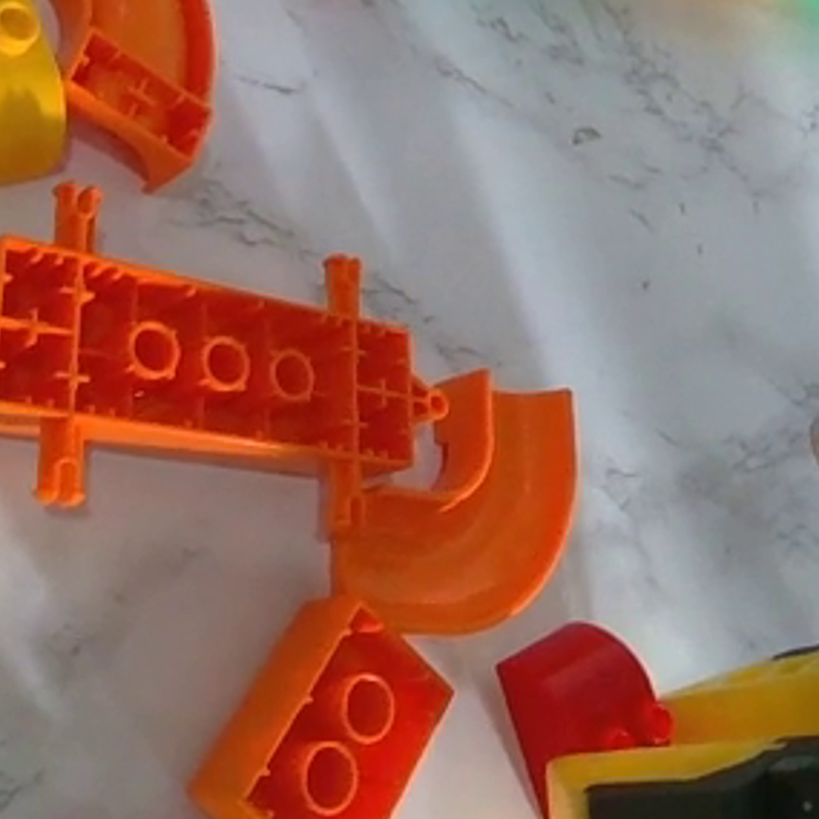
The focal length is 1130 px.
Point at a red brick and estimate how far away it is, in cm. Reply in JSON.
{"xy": [579, 696], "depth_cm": 26.6}
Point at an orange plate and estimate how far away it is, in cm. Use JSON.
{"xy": [185, 360], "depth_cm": 21.9}
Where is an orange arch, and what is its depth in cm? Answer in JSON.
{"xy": [475, 521], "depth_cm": 26.4}
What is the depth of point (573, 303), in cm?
32.6
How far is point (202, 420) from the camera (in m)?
0.218
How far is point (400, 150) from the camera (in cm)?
29.9
